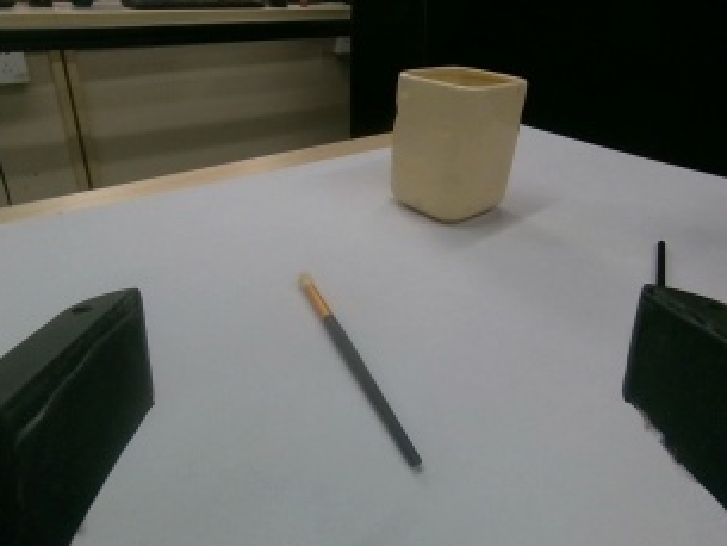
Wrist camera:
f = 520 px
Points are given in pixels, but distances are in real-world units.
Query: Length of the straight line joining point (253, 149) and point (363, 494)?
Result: roughly 1679 mm
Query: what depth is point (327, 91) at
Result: roughly 1863 mm
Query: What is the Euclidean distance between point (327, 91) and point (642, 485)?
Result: roughly 1820 mm
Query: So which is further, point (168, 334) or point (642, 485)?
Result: point (168, 334)
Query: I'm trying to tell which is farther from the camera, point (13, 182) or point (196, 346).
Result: point (13, 182)
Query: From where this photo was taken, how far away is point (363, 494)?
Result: roughly 204 mm
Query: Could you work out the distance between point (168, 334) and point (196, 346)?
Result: roughly 21 mm
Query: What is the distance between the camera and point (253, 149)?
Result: roughly 1758 mm
